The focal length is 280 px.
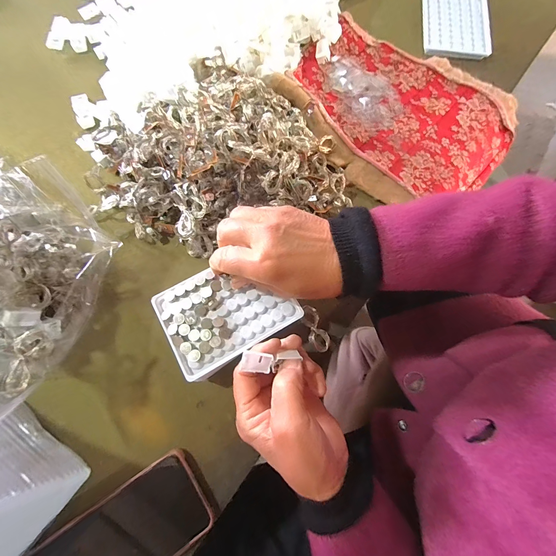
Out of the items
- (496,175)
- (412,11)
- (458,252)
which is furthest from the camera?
(496,175)

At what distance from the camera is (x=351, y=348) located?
0.762 metres

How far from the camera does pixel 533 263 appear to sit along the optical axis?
0.694ft

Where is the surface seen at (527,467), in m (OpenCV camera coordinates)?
(0.173, 0.131, 0.193)

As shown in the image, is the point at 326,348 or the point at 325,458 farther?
the point at 326,348

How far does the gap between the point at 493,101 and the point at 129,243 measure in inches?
20.30

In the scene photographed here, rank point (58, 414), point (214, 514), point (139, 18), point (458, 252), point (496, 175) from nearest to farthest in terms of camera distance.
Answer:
1. point (458, 252)
2. point (214, 514)
3. point (58, 414)
4. point (139, 18)
5. point (496, 175)

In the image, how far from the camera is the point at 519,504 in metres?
0.177

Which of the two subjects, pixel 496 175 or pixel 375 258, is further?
pixel 496 175

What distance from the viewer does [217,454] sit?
0.284 m

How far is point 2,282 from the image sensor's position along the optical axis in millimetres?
249

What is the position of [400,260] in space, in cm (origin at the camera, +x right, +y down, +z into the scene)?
(9.5, -1.4, 21.7)

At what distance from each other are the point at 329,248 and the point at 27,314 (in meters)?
0.273

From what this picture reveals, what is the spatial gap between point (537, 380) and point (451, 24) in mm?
505

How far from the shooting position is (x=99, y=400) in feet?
0.981

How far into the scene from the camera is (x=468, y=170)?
1.210ft

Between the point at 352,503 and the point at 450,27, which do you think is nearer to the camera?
the point at 352,503

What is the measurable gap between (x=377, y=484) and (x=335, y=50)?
1.758ft

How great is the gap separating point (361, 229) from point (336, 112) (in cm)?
24.6

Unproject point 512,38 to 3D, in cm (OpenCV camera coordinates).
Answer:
(34.8, -35.5, 41.4)

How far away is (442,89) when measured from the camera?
38.7 centimetres

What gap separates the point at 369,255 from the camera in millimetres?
216

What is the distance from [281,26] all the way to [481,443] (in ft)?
1.737
